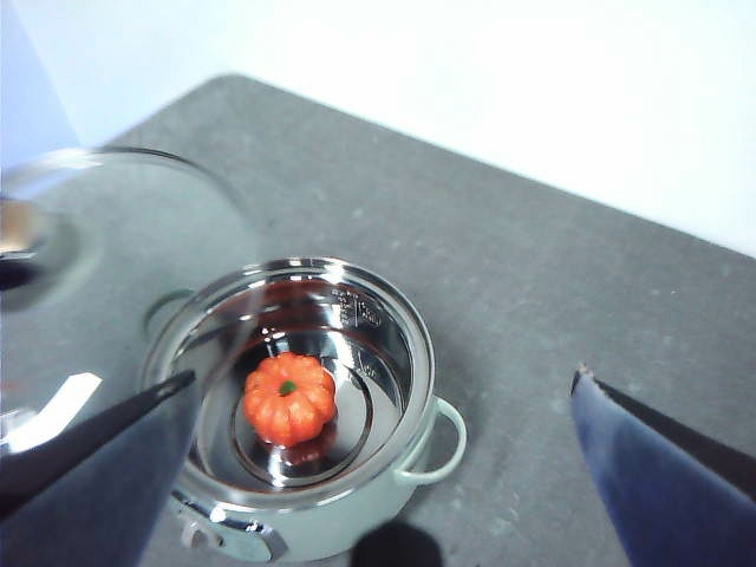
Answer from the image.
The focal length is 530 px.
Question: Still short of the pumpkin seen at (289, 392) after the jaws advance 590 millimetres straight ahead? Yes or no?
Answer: No.

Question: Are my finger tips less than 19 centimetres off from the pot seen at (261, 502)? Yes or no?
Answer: No.

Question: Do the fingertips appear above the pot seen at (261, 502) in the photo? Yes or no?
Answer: Yes.

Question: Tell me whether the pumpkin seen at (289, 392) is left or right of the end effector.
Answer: Left.

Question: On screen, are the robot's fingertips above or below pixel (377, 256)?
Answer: Below.

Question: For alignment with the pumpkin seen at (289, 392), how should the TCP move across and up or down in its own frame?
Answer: Left: 81 millimetres, down: 174 millimetres.

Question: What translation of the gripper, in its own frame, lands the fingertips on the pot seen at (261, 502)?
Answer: Left: 86 millimetres, down: 202 millimetres, forward: 172 millimetres.

